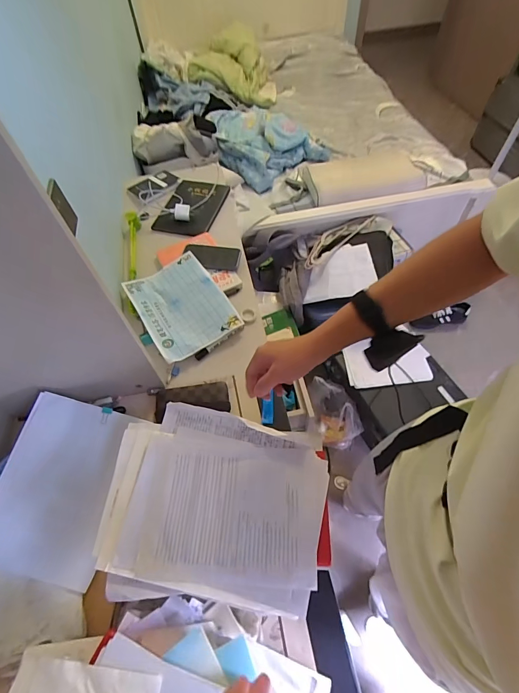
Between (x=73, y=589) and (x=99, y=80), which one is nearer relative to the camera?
(x=73, y=589)

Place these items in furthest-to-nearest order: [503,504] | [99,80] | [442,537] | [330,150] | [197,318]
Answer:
[330,150] > [99,80] > [197,318] > [442,537] > [503,504]

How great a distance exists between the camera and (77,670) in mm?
432

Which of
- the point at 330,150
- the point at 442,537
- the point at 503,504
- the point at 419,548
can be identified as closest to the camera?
the point at 503,504

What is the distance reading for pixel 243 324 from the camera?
0.83 meters

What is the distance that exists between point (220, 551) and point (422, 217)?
186.4cm

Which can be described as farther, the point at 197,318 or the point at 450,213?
the point at 450,213

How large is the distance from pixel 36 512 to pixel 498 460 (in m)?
0.69

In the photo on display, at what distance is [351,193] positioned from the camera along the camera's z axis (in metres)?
1.58

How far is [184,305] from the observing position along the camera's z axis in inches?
33.88

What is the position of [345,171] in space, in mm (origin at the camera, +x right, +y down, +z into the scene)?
(398, -810, 1587)

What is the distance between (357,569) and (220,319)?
1.02 metres

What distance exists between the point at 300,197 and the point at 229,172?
0.32m

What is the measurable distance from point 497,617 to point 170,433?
0.49 meters

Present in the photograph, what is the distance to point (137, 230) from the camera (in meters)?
1.06

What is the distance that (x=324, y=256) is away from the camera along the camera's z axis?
138.4cm

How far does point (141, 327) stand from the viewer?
84.4cm

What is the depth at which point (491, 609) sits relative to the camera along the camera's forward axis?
28.1 centimetres

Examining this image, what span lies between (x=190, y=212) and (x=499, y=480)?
994mm

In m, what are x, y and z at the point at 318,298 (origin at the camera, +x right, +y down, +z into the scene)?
(0.230, -0.187, 1.327)

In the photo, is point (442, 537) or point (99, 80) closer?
point (442, 537)

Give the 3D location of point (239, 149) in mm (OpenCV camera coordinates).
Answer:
(-90, -870, 1511)

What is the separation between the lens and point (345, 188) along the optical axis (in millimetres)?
1567
